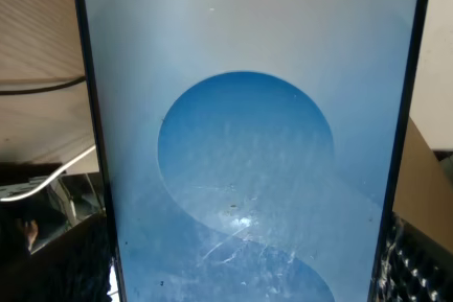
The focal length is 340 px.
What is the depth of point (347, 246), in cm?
8.8
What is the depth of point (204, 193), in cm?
8.3
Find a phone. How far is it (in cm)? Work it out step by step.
Position in the image: (252, 33)
Edge pixels: (93, 119), (407, 119)
Apparent size = 407 - 93 = 314 px
True size ≈ 7.2 cm
Depth = focal length × true size / apparent size = 340 × 7.2 / 314 = 7.8 cm
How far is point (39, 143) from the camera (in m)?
0.477
